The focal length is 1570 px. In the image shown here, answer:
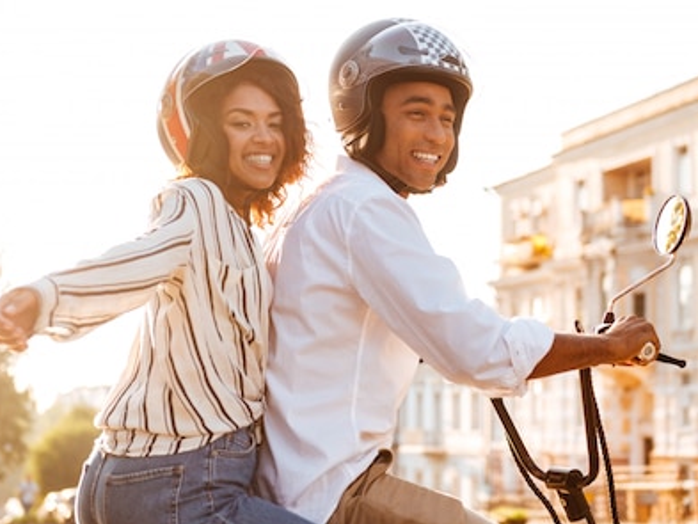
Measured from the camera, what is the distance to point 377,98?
11.9 ft

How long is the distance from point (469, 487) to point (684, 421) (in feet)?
72.0

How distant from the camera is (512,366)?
130 inches

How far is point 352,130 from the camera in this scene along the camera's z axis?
3.69m

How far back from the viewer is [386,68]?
141 inches

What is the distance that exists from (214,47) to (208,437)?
92cm

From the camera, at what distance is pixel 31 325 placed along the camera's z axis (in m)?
2.96

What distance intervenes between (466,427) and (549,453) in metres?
14.6

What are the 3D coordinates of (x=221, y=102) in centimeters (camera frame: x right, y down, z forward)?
(-29, -36, 357)

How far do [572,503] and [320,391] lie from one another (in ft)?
2.52

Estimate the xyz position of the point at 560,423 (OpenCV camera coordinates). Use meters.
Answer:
(7.24, 5.54, 53.53)

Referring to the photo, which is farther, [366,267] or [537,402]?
[537,402]

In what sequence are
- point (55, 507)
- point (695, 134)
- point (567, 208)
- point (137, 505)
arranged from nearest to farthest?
point (137, 505) → point (55, 507) → point (695, 134) → point (567, 208)

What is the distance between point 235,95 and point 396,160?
1.32 feet

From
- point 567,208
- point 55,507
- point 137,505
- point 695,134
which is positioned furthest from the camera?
point 567,208

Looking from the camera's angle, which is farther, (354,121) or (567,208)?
(567,208)

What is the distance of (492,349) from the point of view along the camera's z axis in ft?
10.8

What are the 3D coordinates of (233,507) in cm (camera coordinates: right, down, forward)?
(-24, 50, 323)

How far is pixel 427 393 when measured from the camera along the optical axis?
7186 centimetres

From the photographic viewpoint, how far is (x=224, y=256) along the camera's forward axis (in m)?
3.31

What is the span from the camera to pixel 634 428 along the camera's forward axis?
1912 inches

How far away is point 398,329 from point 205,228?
46cm
